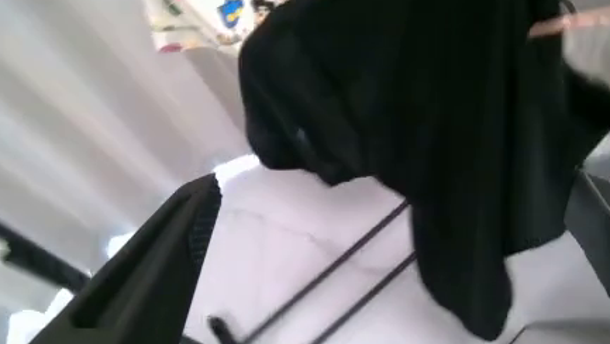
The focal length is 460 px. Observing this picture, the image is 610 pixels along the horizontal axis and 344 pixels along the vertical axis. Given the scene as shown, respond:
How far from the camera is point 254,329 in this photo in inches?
50.12

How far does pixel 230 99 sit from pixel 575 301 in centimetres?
117.4

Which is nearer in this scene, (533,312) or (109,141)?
(533,312)

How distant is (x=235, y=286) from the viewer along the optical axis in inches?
54.05

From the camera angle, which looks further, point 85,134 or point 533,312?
point 85,134

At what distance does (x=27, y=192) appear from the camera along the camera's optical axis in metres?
1.344

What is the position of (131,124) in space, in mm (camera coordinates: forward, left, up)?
(1407, 497, 135)

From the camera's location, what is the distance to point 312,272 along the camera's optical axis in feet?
4.329

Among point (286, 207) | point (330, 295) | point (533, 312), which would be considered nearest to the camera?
point (533, 312)

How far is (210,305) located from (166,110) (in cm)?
60.1

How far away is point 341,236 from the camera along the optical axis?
1364 millimetres

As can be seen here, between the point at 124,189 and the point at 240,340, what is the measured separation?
61.6 centimetres

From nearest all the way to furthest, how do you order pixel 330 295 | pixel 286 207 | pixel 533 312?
pixel 533 312
pixel 330 295
pixel 286 207

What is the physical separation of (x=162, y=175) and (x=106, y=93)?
35.0cm

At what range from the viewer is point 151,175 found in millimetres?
1553

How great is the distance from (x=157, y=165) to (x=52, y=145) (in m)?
0.308

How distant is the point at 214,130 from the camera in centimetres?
160.3

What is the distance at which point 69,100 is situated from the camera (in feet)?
4.182

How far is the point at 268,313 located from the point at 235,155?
2.038 feet

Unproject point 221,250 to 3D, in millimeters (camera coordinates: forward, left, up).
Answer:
(1463, 254, -248)

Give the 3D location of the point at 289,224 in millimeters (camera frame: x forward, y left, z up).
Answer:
(1446, 42, -168)

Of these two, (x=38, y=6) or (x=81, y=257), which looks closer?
(x=38, y=6)

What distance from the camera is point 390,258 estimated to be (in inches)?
49.89
